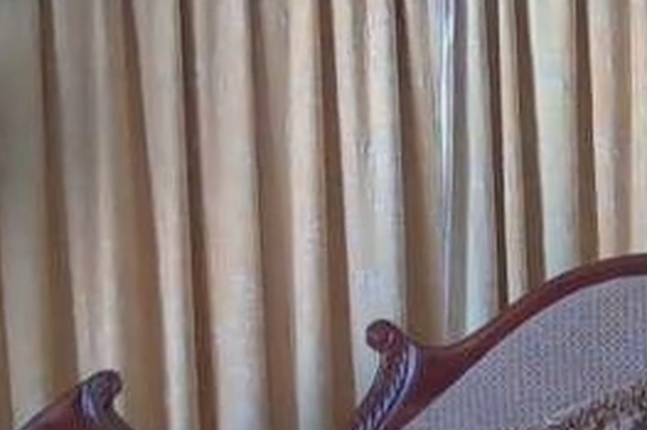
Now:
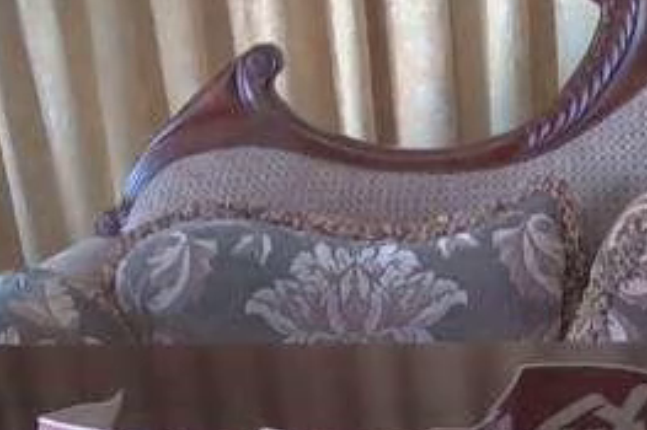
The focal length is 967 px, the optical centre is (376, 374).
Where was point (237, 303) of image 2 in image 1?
out of view
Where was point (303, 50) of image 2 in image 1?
[139, 373]
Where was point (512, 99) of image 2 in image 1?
[315, 420]
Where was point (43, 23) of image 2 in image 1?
out of view
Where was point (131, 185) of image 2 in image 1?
out of view
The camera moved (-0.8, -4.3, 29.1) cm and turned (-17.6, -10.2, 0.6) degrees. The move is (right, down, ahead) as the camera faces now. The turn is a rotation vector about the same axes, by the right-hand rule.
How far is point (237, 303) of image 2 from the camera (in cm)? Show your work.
Same point in image 1: out of view, so can't triangulate
Depth by eye ≈ 140.0 cm
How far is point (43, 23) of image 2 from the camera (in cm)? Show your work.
Same point in image 1: out of view, so can't triangulate
Depth by eye ≈ 219.5 cm
